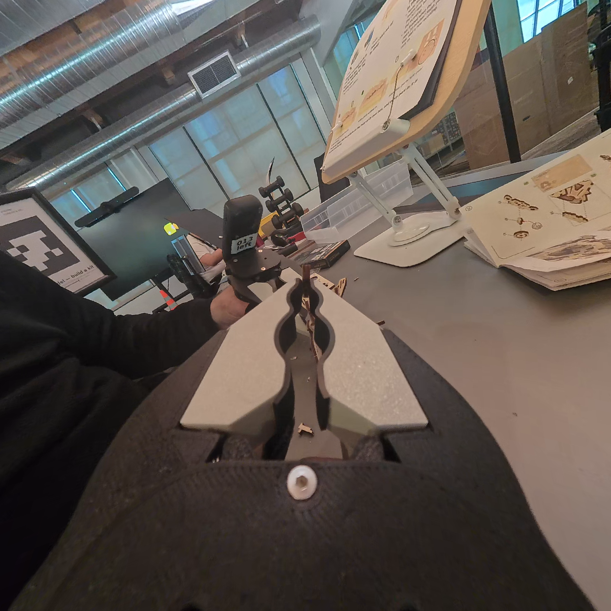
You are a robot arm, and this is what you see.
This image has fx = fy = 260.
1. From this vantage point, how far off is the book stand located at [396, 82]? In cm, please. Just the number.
33.4
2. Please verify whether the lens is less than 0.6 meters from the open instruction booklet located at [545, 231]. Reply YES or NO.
YES.
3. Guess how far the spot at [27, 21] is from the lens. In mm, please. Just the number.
1894
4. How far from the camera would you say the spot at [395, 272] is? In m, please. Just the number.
0.382
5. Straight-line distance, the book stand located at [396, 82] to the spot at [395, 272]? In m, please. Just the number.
0.246
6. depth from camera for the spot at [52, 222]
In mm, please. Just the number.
746
